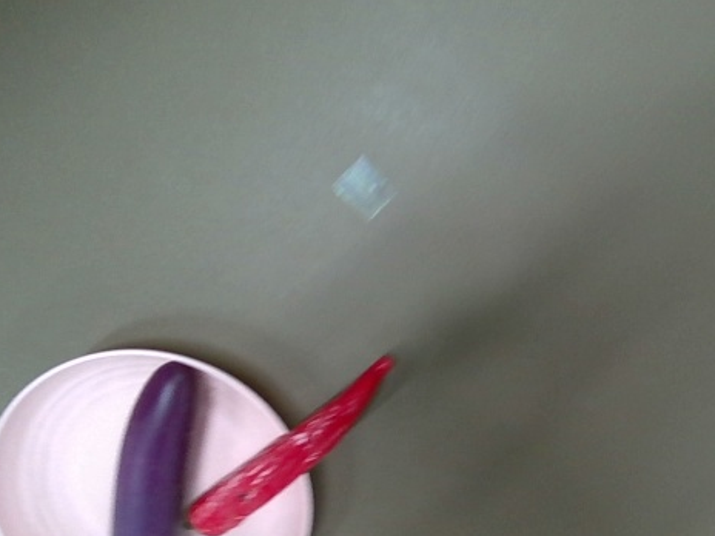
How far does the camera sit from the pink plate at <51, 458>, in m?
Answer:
The pink plate at <51, 458> sits about 0.38 m away.
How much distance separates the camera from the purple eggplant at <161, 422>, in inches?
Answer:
Close to 14 in.
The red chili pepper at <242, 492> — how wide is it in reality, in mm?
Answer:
About 25 mm.
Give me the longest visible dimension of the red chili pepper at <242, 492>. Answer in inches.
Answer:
close to 6 in
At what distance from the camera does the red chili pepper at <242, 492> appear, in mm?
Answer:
It's about 360 mm away.
